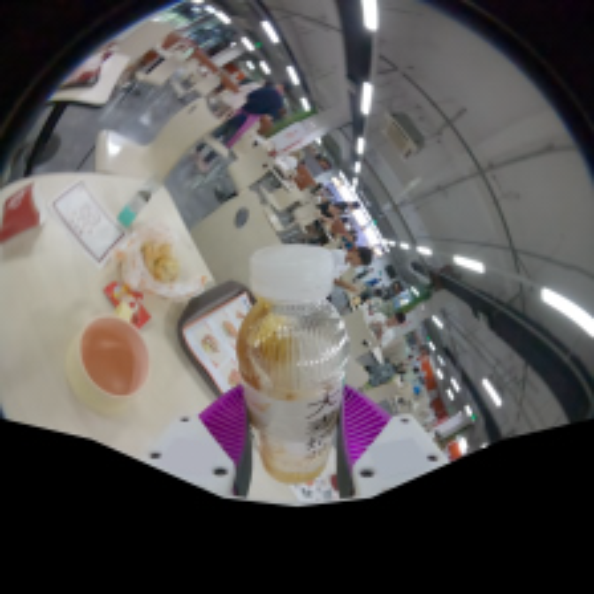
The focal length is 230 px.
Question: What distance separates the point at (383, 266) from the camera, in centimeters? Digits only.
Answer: 727.6

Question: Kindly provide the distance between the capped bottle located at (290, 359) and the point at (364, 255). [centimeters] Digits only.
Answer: 256.0

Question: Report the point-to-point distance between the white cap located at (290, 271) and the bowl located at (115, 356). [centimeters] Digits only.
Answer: 27.0

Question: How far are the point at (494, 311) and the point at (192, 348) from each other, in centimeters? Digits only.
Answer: 512.1

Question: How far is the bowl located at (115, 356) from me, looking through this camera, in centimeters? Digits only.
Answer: 21.2

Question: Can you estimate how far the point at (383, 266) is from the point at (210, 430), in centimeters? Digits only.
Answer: 781.4

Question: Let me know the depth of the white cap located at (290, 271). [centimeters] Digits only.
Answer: 8.5

